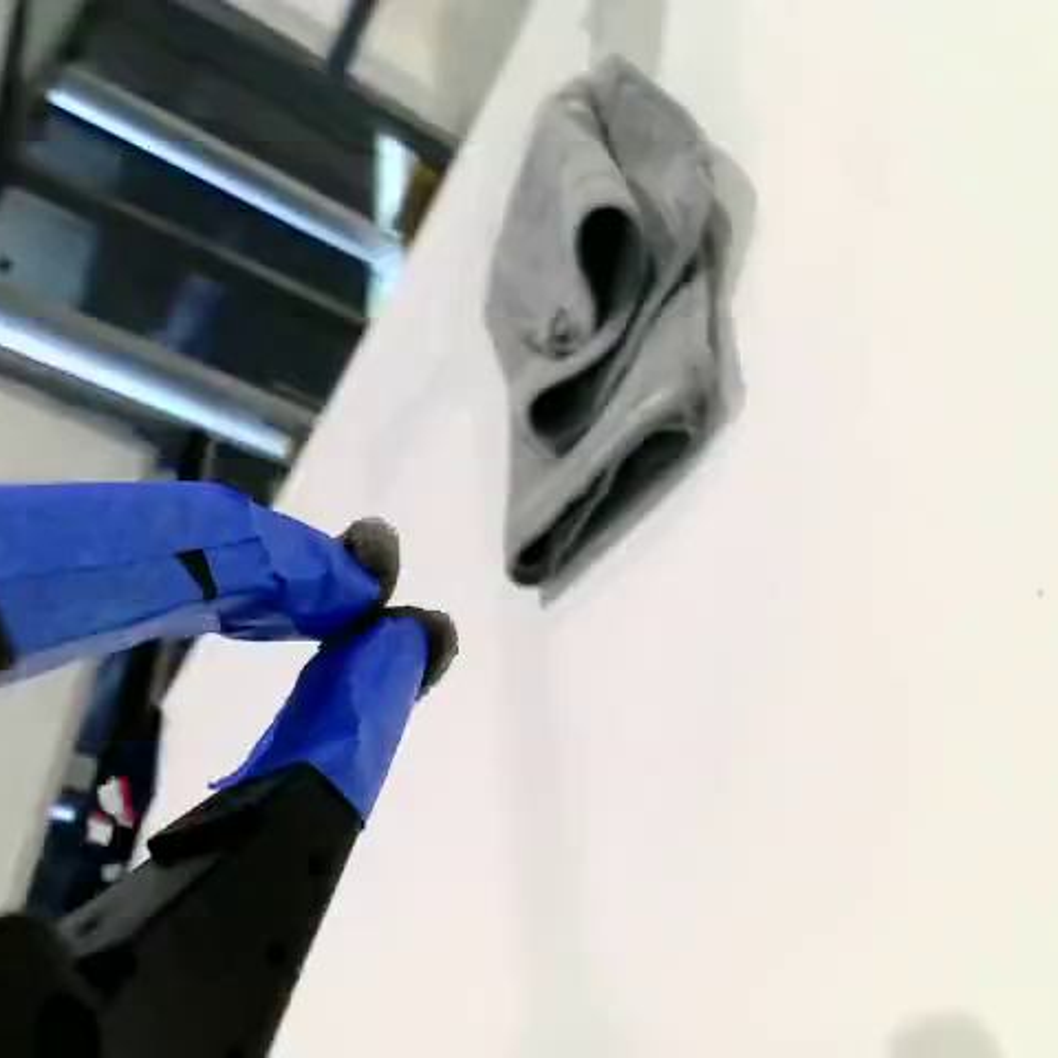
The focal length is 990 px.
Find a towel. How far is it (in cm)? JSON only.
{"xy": [613, 236], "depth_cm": 34.8}
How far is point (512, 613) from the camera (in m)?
0.384
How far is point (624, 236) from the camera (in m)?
0.341
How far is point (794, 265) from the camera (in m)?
0.295
